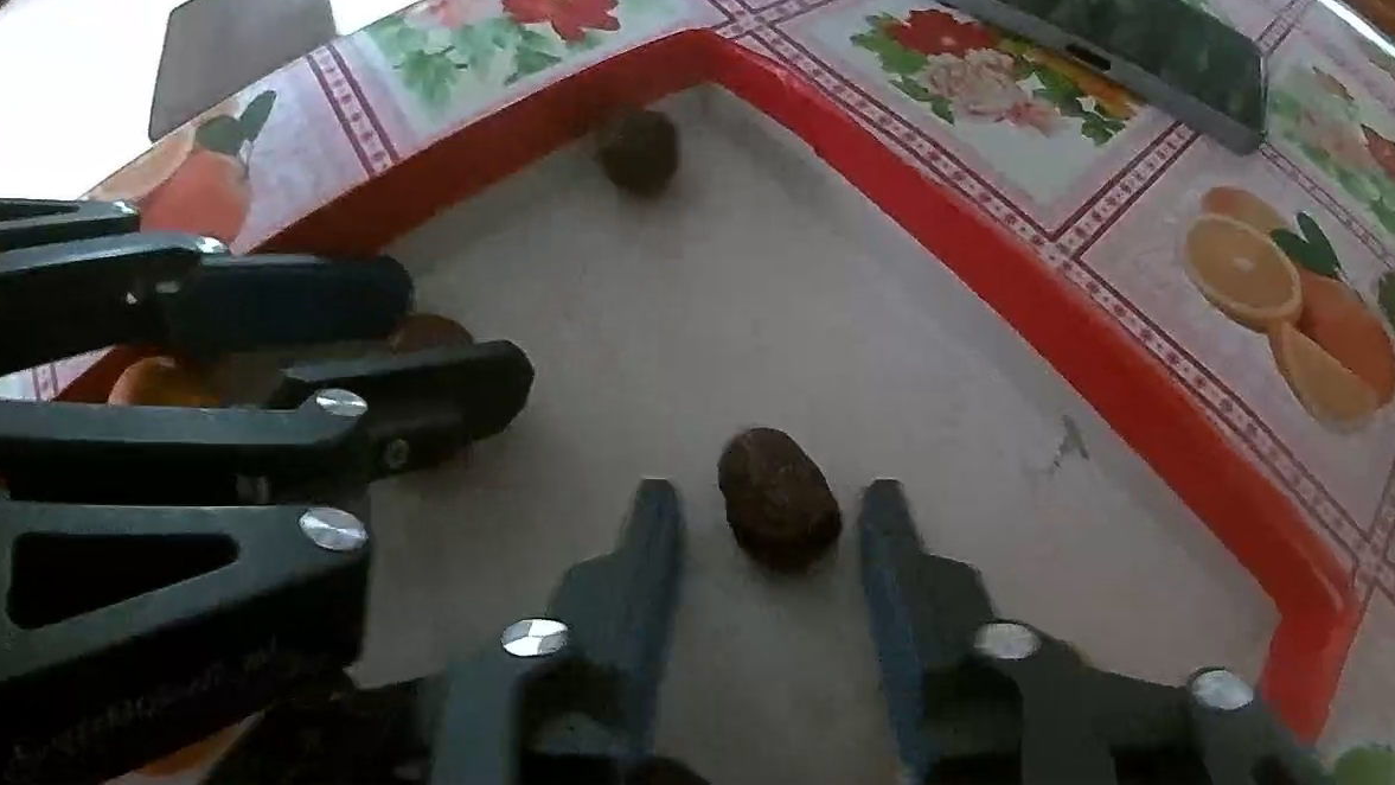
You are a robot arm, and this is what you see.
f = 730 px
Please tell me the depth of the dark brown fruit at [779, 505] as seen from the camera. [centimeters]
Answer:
11.8
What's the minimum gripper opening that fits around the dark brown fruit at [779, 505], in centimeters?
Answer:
1.8
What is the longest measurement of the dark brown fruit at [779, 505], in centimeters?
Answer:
2.6
